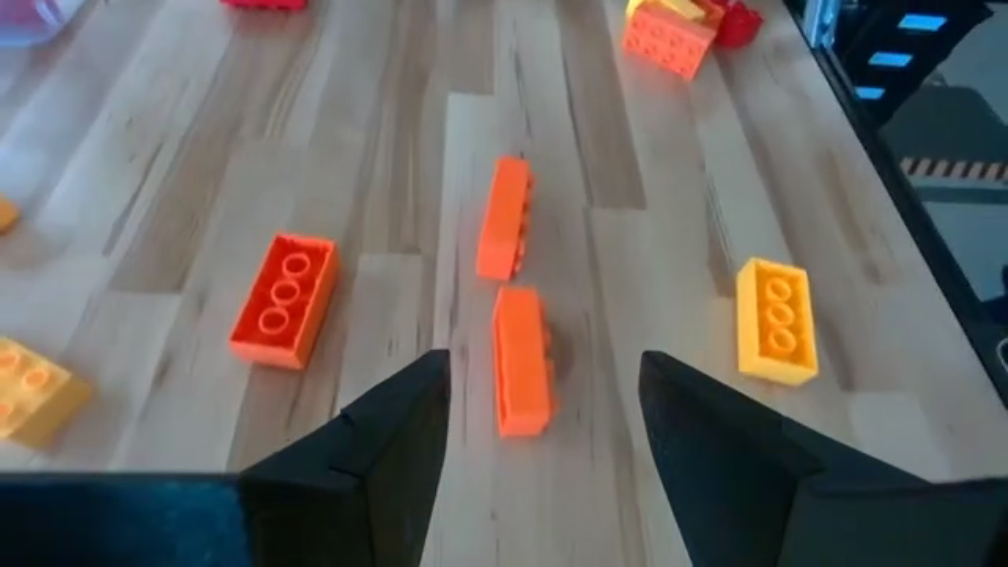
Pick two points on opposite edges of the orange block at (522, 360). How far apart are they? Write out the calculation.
Real size ≈ 7.1 cm
Endpoints: (520, 286), (525, 436)
Size in pixels = √((525 - 520)² + (436 - 286)²) = 150 px
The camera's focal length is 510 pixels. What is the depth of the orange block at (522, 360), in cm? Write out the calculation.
Depth = focal length · real size / size in pixels = 510 · 7.1 / 150 = 24.1 cm
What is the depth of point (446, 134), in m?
0.349
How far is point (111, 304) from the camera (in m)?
0.260
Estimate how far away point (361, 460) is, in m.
0.061
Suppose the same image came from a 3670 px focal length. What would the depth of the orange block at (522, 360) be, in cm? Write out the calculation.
Depth = focal length · real size / size in pixels = 3670 · 7.1 / 150 = 173.7 cm
